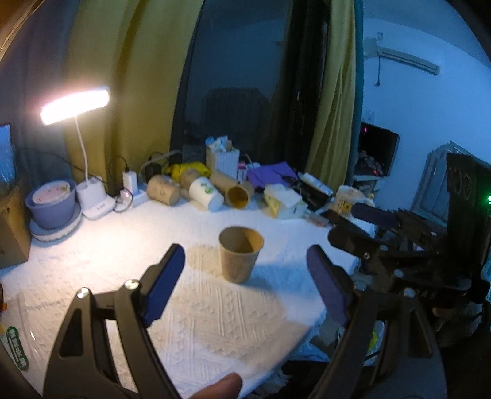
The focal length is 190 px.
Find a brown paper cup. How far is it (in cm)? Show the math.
Location: (241, 244)
Opposite edges: (224, 278), (247, 227)
Apparent size = √((247 - 224)² + (278 - 227)²) = 56 px
Physical size ≈ 9.6 cm
Distance from the camera = focal length × physical size / apparent size = 190 × 9.6 / 56 = 32.6 cm
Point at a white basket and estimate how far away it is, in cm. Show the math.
Location: (226, 162)
Opposite edges: (206, 160), (237, 163)
Apparent size = √((237 - 206)² + (163 - 160)²) = 31 px
Physical size ≈ 11.4 cm
Distance from the camera = focal length × physical size / apparent size = 190 × 11.4 / 31 = 69.9 cm
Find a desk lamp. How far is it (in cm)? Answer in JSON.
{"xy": [96, 203], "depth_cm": 39.8}
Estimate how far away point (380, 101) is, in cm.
141.4
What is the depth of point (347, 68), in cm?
89.3
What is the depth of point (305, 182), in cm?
65.4
